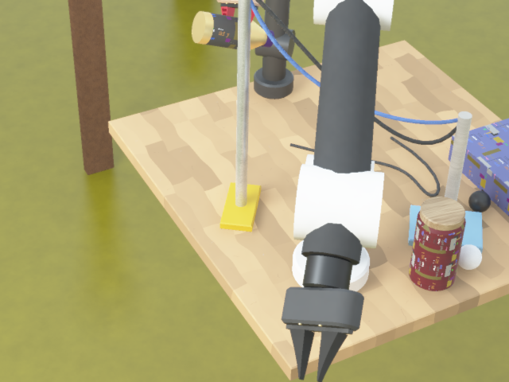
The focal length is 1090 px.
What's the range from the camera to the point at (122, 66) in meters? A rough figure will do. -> about 3.8 metres
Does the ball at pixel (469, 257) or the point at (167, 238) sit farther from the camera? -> the point at (167, 238)
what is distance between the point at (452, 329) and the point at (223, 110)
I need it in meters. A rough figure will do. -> about 1.0 metres
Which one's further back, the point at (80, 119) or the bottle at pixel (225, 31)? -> the point at (80, 119)
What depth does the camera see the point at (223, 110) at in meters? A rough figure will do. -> about 2.2 metres
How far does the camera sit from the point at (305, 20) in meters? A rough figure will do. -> about 4.1 metres
